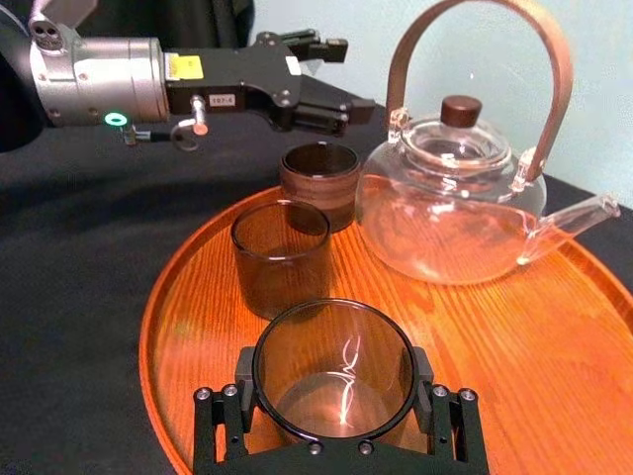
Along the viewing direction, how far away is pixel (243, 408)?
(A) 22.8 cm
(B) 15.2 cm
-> B
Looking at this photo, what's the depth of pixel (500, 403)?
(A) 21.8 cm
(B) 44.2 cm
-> A
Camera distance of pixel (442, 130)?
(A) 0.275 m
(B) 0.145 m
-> A
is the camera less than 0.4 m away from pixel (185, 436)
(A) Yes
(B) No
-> A
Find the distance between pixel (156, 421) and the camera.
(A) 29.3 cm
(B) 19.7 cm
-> B
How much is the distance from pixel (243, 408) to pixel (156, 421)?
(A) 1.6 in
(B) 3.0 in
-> B
